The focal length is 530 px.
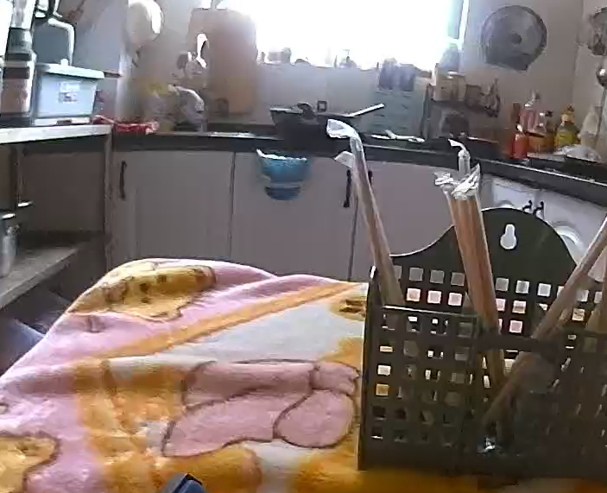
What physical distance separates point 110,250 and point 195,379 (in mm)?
1469

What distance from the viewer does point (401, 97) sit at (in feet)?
7.195

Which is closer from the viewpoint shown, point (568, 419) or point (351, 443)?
point (568, 419)

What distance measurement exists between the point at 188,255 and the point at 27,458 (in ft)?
4.921

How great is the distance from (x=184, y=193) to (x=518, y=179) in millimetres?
1040

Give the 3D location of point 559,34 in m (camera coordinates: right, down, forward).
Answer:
(1.088, -1.009, 2.087)

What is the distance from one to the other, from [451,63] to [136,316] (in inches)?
79.10

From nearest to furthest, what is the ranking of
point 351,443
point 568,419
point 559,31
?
point 568,419, point 351,443, point 559,31

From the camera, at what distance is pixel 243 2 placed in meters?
2.232

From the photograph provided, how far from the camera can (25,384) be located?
38.6cm

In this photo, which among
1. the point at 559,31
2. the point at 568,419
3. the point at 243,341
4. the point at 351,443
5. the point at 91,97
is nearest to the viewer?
the point at 568,419

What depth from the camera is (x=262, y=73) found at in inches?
86.98

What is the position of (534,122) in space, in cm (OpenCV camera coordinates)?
(84.7, -50.1, 186.3)

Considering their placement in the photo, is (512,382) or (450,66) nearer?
(512,382)

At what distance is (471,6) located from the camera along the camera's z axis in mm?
2112

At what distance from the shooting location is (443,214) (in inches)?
68.59

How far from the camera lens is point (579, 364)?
0.273m

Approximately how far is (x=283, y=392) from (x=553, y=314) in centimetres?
21.2

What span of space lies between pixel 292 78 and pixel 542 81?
1088 mm

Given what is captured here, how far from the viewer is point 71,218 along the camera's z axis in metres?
1.723

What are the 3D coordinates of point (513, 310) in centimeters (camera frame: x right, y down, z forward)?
(14.3, 4.2, 34.4)

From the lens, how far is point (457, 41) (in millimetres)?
2182

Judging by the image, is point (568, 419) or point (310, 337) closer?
point (568, 419)
